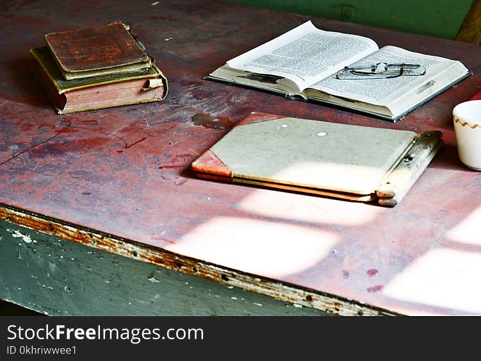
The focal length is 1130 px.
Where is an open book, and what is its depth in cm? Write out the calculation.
Pixel: (332, 53)
Endpoints: (205, 76), (467, 76)
Apparent size = 467 - 205 = 262 px
Real size ≈ 39.1 cm
Distance from the camera = focal length · real size / apparent size = 1130 · 39.1 / 262 = 168.6 cm
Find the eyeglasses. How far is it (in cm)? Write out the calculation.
Pixel: (380, 71)
Endpoints: (335, 74), (424, 68)
Apparent size = √((424 - 335)² + (74 - 68)²) = 89 px
Real size ≈ 13.3 cm
Distance from the camera = focal length · real size / apparent size = 1130 · 13.3 / 89 = 168.9 cm
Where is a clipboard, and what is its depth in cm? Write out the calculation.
Pixel: (319, 158)
Endpoints: (196, 158), (429, 162)
Apparent size = √((429 - 196)² + (162 - 158)²) = 233 px
Real size ≈ 29.6 cm
Distance from the camera = focal length · real size / apparent size = 1130 · 29.6 / 233 = 143.6 cm
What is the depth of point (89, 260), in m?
1.412
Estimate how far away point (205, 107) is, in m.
1.641
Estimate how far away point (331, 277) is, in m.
1.257
